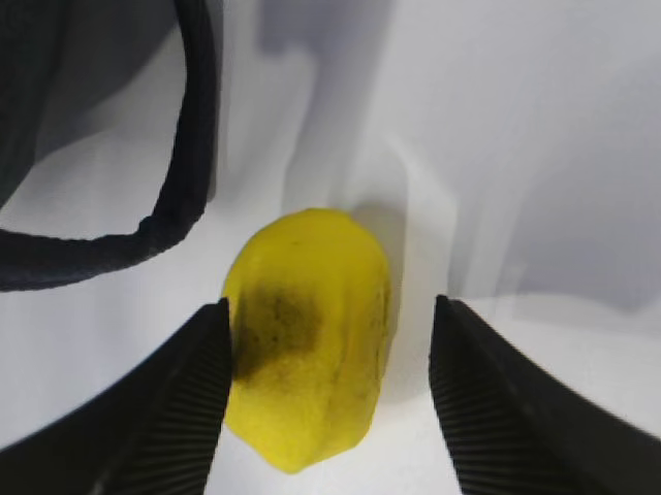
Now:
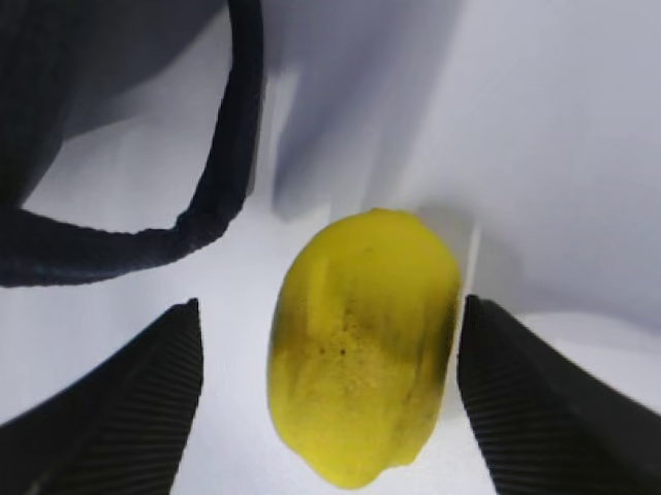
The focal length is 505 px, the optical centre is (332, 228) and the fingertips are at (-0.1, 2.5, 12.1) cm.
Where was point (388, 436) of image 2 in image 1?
[321, 416]
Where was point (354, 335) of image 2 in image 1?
[285, 322]
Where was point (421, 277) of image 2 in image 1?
[345, 268]
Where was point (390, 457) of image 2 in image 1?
[325, 437]
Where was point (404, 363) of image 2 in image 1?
[331, 346]
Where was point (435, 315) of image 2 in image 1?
[362, 301]
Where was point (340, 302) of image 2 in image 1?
[271, 293]
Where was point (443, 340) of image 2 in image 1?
[368, 324]
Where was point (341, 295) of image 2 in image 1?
[272, 286]
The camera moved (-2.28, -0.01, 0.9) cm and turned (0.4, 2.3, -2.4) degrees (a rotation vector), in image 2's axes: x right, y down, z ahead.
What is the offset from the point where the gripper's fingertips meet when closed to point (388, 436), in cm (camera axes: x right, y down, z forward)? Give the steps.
In image 1: (321, 416)
Lens distortion: small
Corrected for the turn = (321, 416) rotated by (-0.4, -2.3, 2.4) degrees = (293, 419)
Shift in x = 293 - 388 = -95 px
Pixels from centre = 293 - 332 = -39 px
Depth = (focal length * move right - pixels from centre * move ahead) / shift = (505 * (-2.28) - (-39) * 0.9) / (-95) = (-1151.4 - (-35.1)) / (-95) = -1116.3 / (-95) = 11.8 cm
Right of the camera = (x - centre x) * depth / focal length = (388 - 332) * 11.8 / 505 = 1.3 cm
Down from the camera = (y - centre y) * depth / focal length = (436 - 228) * 11.8 / 505 = 4.9 cm
From the fingertips = (right, down, depth) - fingertips = (1.3, 4.9, 11.8) - (-0.1, 2.5, 12.1) = (1.4, 2.4, -0.3) cm
Is that point where the fingertips would close? no
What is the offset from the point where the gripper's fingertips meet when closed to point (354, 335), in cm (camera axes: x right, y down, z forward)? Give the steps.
In image 1: (285, 322)
Lens distortion: small
Corrected for the turn = (285, 322) rotated by (-0.4, -2.3, 2.4) degrees = (260, 324)
Shift in x = 260 - 354 = -94 px
Pixels from centre = 260 - 332 = -72 px
Depth = (focal length * move right - pixels from centre * move ahead) / shift = (505 * (-2.28) - (-72) * 0.9) / (-94) = (-1151.4 - (-64.8)) / (-94) = -1086.6 / (-94) = 11.6 cm
Right of the camera = (x - centre x) * depth / focal length = (354 - 332) * 11.6 / 505 = 0.5 cm
Down from the camera = (y - centre y) * depth / focal length = (335 - 228) * 11.6 / 505 = 2.5 cm
From the fingertips = (right, down, depth) - fingertips = (0.5, 2.5, 11.6) - (-0.1, 2.5, 12.1) = (0.6, 0.0, -0.5) cm
Is that point where the fingertips would close? yes
